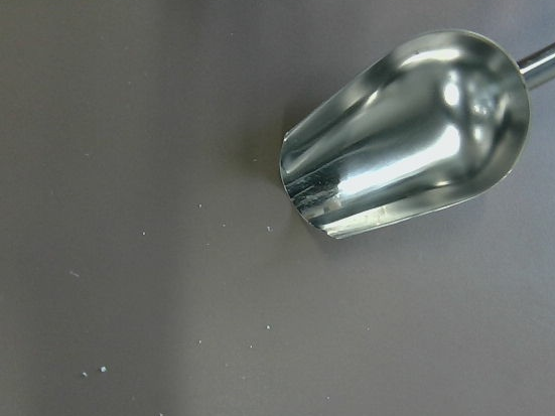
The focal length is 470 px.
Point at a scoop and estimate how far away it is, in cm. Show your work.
Pixel: (414, 131)
Opposite edges: (421, 36), (513, 163)
Size in the image = √((513 − 421)² + (163 − 36)²) = 157 px
Actual size ≈ 8.9 cm
Depth = focal length × actual size ÷ size in the image = 470 × 8.9 ÷ 157 = 26.6 cm
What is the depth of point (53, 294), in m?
0.276
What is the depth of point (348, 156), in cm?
27.2
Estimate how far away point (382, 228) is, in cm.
30.2
